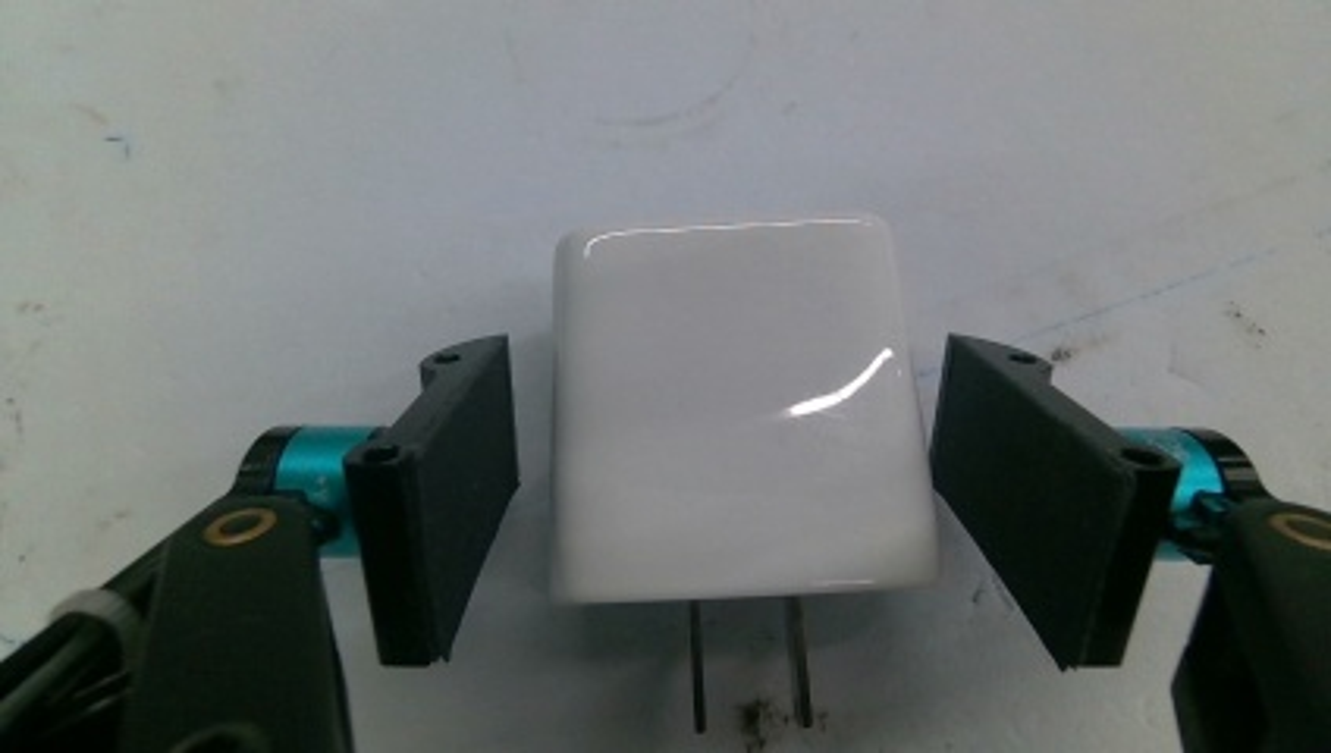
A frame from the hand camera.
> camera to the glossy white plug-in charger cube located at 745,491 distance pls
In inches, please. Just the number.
3.2
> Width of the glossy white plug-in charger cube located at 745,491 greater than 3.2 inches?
nope
